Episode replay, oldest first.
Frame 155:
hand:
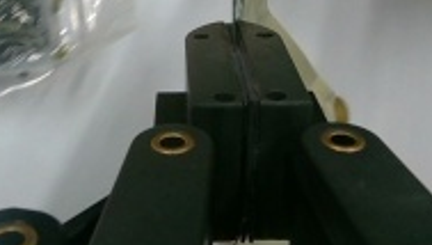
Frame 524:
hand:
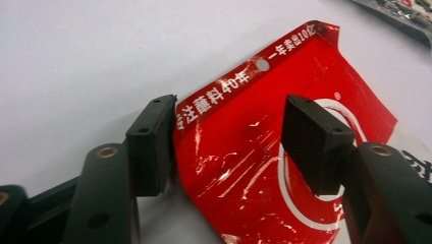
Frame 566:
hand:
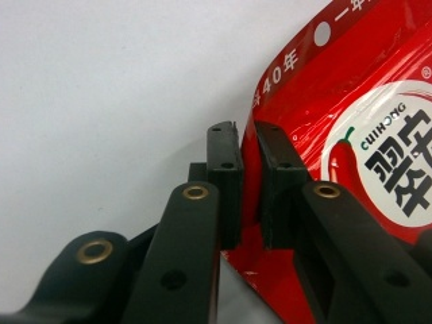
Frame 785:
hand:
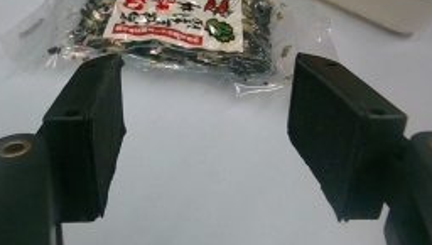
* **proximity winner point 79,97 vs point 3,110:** point 79,97
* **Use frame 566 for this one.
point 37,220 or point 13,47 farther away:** point 13,47
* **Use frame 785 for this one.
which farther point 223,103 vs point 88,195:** point 223,103
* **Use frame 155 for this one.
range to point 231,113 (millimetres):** 87
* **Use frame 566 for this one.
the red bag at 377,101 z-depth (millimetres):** 110
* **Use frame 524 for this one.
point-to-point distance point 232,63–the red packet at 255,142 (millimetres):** 59
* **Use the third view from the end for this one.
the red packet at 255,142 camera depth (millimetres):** 111
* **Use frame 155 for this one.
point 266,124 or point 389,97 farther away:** point 389,97
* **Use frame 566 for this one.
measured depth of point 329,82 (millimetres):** 108
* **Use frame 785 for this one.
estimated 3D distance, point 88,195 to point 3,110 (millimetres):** 214
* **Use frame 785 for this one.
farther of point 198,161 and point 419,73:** point 419,73
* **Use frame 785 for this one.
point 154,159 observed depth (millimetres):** 249
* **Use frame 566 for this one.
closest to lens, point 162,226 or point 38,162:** point 162,226
